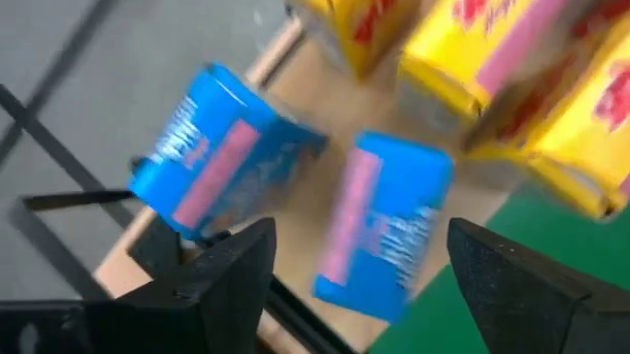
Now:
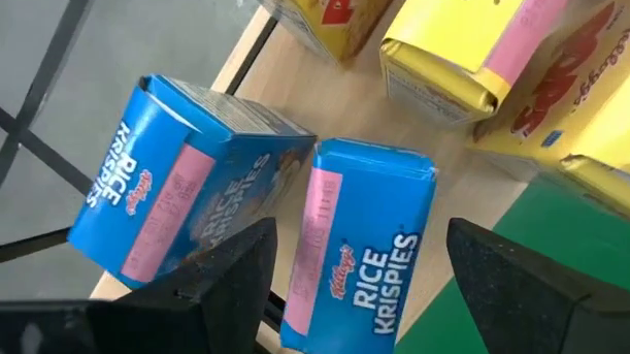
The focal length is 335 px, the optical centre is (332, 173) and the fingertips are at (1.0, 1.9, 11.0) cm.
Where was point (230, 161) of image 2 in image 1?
[270, 139]
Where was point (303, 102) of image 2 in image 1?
[320, 110]
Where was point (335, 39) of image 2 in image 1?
[357, 56]
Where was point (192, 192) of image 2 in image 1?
[238, 158]
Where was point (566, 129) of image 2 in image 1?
[533, 135]
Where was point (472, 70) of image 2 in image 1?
[466, 83]
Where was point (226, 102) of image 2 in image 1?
[266, 95]
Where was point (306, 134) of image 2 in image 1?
[322, 134]
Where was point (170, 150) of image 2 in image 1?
[226, 122]
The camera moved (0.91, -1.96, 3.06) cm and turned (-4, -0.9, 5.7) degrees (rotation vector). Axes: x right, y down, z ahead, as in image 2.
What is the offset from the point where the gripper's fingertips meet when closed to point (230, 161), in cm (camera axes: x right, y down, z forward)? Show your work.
Match in image 1: (270, 139)
Lens distortion: small
Corrected for the turn = (270, 139) rotated by (4, 0.9, -5.7) degrees = (271, 121)
Shift in x = 271 - 230 = 41 px
Pixels from centre = 271 - 332 = -61 px
Depth = (focal length · move right - pixels from centre · move ahead) / shift = (335 · 0.91 - (-61) · 3.06) / 41 = (304.85 - (-186.66)) / 41 = 491.51 / 41 = 12.0 cm
Right of the camera = (x - centre x) · depth / focal length = (230 - 332) · 12.0 / 335 = -3.7 cm
Down from the camera = (y - centre y) · depth / focal length = (161 - 173) · 12.0 / 335 = -0.4 cm
From the fingertips = (right, down, depth) - fingertips = (-3.7, -0.4, 12.0) - (1.0, 1.9, 11.0) = (-4.7, -2.3, 1.0) cm
Would the fingertips close on that exact spot? no
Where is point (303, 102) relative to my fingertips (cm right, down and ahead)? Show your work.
Match in image 1: (320, 110)
Lens distortion: small
Corrected for the turn = (320, 110) rotated by (4, 0.9, -5.7) degrees = (318, 87)
Shift in x = 318 - 303 = 15 px
Pixels from centre = 318 - 332 = -14 px
Depth = (focal length · move right - pixels from centre · move ahead) / shift = (335 · 0.91 - (-14) · 3.06) / 15 = (304.85 - (-42.84)) / 15 = 347.69 / 15 = 23.2 cm
Right of the camera = (x - centre x) · depth / focal length = (303 - 332) · 23.2 / 335 = -2.0 cm
Down from the camera = (y - centre y) · depth / focal length = (102 - 173) · 23.2 / 335 = -4.9 cm
From the fingertips = (right, down, depth) - fingertips = (-2.0, -4.9, 23.2) - (1.0, 1.9, 11.0) = (-3.0, -6.8, 12.2) cm
Would the fingertips close on that exact spot? no
